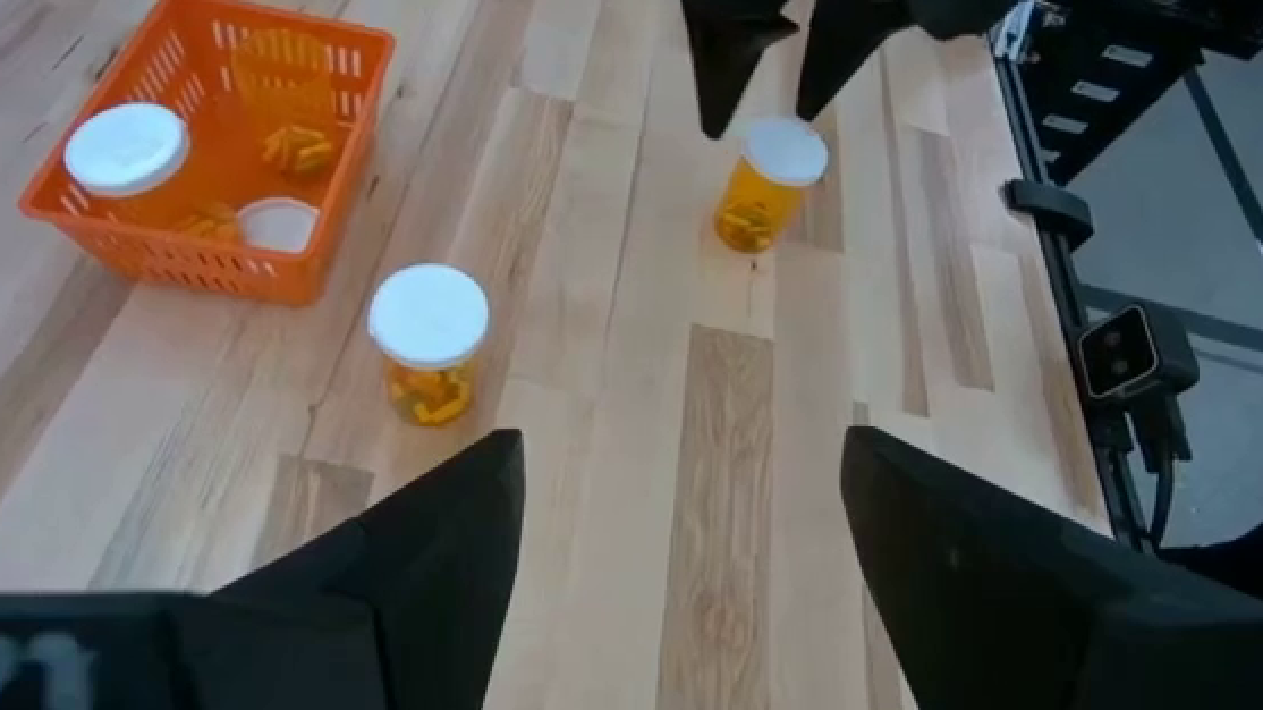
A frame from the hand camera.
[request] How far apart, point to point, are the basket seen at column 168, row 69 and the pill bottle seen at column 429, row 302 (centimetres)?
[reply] approx. 20.2 cm
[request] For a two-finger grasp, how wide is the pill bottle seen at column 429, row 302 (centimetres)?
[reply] approx. 3.9 cm
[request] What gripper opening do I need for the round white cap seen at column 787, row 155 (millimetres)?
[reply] approx. 45 mm
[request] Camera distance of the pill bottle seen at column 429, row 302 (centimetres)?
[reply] approx. 28.6 cm
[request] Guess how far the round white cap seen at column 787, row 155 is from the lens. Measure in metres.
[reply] approx. 0.378 m
